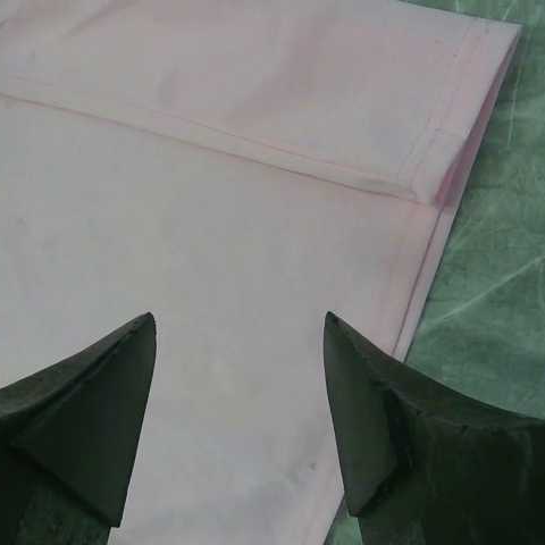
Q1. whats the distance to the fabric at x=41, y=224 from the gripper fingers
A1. The fabric at x=41, y=224 is 21.1 cm away.

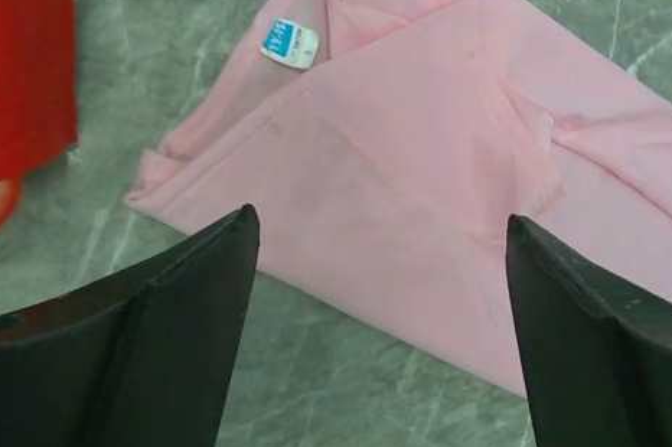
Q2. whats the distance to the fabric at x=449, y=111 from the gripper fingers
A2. The fabric at x=449, y=111 is 22.7 cm away.

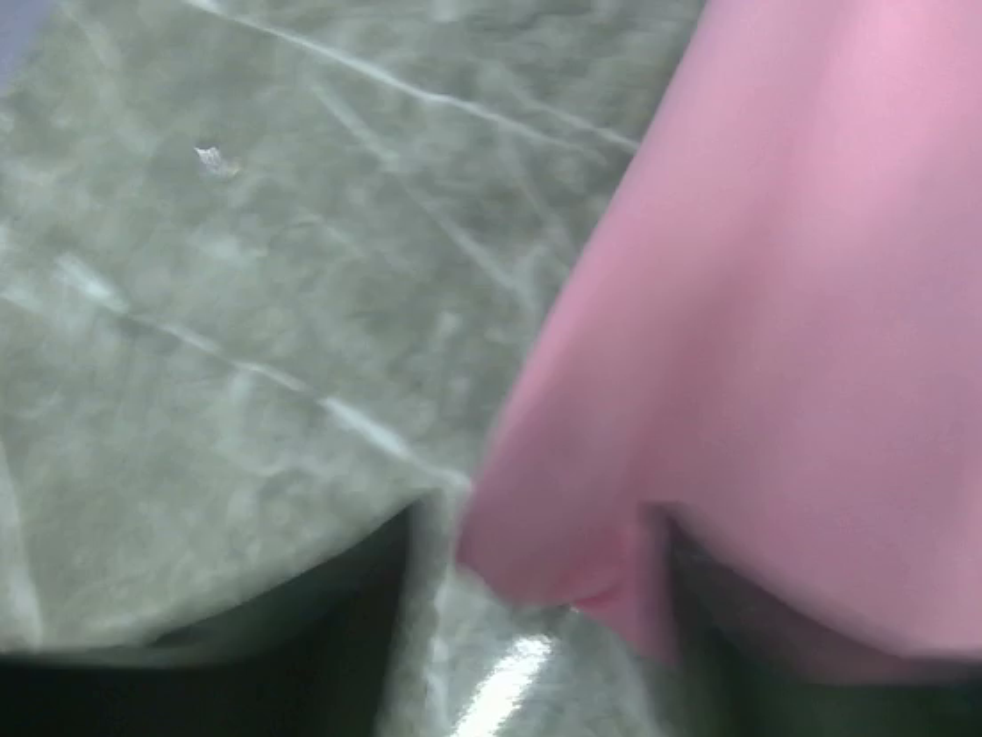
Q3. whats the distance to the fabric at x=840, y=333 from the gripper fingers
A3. The fabric at x=840, y=333 is 9.0 cm away.

